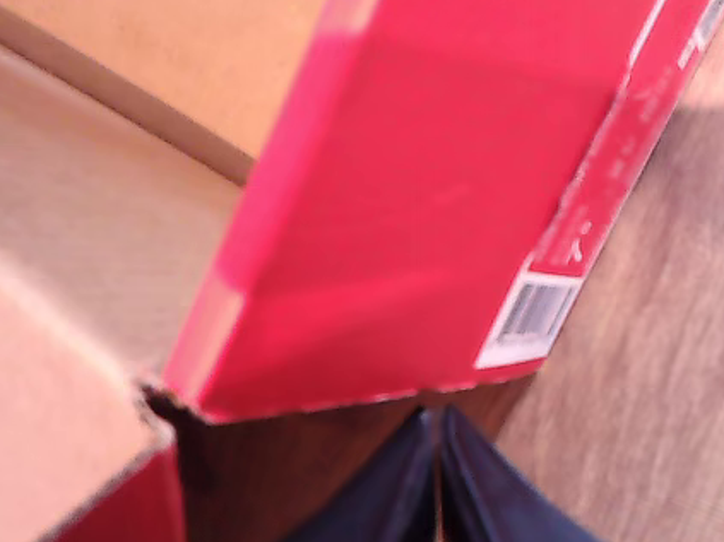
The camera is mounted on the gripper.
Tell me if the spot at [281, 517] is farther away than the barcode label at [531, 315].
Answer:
yep
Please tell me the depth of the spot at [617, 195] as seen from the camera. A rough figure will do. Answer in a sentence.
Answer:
From the look of it, the spot at [617, 195] is 16 centimeters from the camera.
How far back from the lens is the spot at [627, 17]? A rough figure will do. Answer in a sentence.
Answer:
From the look of it, the spot at [627, 17] is 11 centimeters from the camera.
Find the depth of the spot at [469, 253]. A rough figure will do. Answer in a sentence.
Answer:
The photo places the spot at [469, 253] at a depth of 11 centimeters.
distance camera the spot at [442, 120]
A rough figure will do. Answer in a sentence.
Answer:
The distance between the lens and the spot at [442, 120] is 9 centimeters.
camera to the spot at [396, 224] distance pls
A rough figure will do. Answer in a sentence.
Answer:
The camera is separated from the spot at [396, 224] by 9 centimeters.
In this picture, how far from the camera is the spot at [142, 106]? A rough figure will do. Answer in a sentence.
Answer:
The estimated depth of the spot at [142, 106] from the camera is 25 centimeters.
